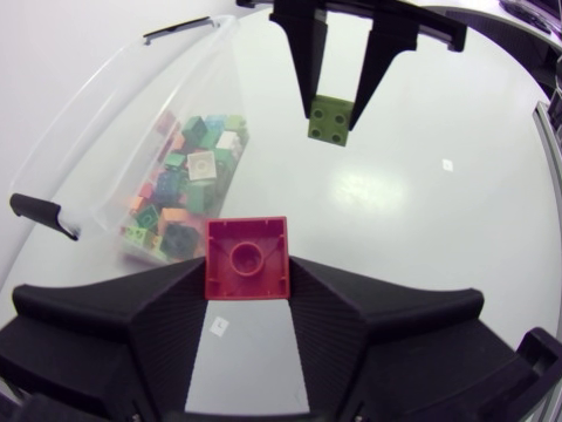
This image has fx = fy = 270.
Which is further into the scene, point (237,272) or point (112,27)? point (112,27)
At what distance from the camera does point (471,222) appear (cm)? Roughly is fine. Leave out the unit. 26
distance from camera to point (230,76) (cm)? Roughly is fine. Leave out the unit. 26
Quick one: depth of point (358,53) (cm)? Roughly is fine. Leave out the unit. 47
